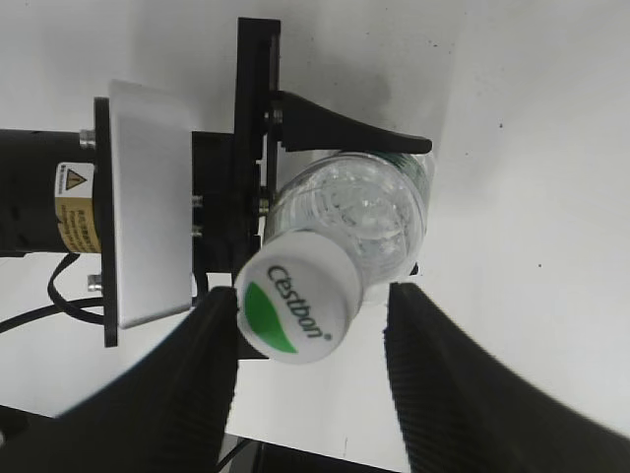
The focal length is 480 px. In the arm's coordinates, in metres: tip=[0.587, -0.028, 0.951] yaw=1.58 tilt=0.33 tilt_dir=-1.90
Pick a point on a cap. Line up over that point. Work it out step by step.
Cap: at (297, 306)
Going straight down, the gripper lands at: (313, 319)
Gap right in the image ≈ -0.002 m
Gap up in the image ≈ 0.006 m
Image right, in the arm's axes = (cos(yaw), sin(yaw)) = (cos(1.58), sin(1.58)) = (-0.009, 1.000)
Image up, in the arm's axes = (-sin(yaw), cos(yaw)) = (-1.000, -0.009)
Move = gap right × image right + gap up × image up = -0.002 × (-0.009, 1.000) + 0.006 × (-1.000, -0.009) = (-0.006, -0.002) m
New position = tip + move = (0.587, -0.028) + (-0.006, -0.002) = (0.581, -0.030) m
Length of the move = √((-0.006)² + (-0.002)²) = 0.006 m
Already lined up (within 0.02 m)? 0.006 < 0.02, so yes
